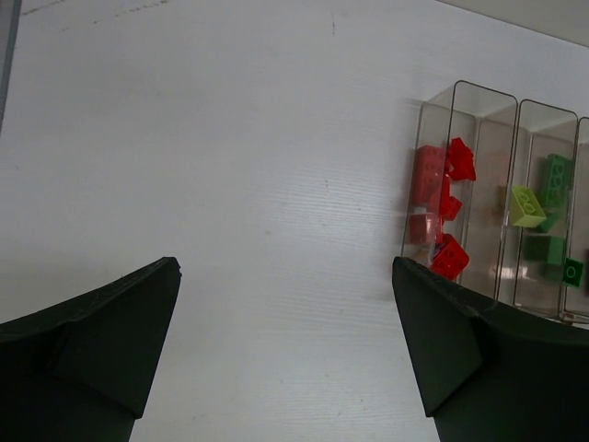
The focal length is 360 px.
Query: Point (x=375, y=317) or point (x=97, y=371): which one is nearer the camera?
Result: point (x=97, y=371)
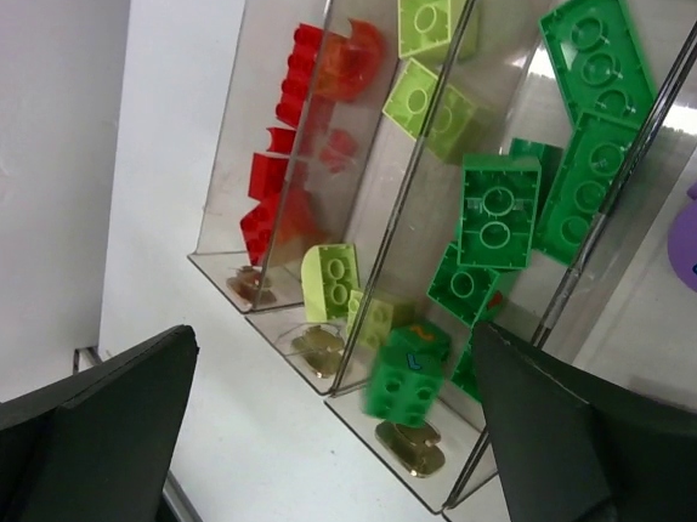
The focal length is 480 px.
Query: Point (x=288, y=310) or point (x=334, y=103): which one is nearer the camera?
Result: point (x=334, y=103)
